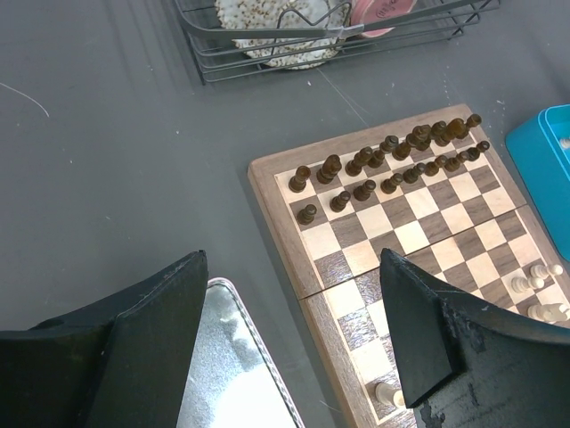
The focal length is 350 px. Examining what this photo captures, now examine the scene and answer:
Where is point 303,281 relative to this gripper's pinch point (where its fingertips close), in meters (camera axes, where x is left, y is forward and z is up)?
(-0.011, 0.167, -0.041)

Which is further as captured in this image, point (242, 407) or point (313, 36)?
point (313, 36)

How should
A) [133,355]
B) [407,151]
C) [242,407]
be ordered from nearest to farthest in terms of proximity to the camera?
[133,355], [242,407], [407,151]

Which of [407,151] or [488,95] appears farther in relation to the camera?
[488,95]

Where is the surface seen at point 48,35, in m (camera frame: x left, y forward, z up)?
(0.261, 0.373, 0.194)

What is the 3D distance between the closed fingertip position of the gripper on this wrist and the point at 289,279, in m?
0.196

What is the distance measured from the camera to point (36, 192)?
1.047 ft

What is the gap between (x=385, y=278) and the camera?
0.139 metres

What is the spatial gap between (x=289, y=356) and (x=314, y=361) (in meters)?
0.024

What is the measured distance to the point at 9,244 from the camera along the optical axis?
0.986 ft

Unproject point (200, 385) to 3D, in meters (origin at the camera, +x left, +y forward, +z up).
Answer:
(0.075, 0.294, -0.145)

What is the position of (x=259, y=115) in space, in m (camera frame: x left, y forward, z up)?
(0.034, 0.393, 0.112)

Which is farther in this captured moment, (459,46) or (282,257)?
(459,46)

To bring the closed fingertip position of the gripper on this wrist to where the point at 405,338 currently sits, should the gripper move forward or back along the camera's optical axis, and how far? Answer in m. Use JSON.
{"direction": "back", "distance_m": 0.036}

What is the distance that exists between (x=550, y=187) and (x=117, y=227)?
48.2cm

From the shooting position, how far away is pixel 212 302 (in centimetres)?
31.6

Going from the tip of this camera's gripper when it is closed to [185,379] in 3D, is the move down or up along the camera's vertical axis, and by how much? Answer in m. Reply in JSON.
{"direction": "down", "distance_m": 0.039}

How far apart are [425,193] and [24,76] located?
43.5 cm

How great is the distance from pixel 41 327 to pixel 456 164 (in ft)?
1.293

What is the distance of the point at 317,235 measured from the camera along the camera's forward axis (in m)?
0.333

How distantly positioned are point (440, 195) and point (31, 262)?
0.401 m

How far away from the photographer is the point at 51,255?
305 mm

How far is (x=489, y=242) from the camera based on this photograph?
370 mm

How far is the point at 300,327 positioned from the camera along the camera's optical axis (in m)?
0.328

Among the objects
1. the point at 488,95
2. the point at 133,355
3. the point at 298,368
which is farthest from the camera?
the point at 488,95

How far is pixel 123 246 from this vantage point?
0.319m

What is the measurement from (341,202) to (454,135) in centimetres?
16.1
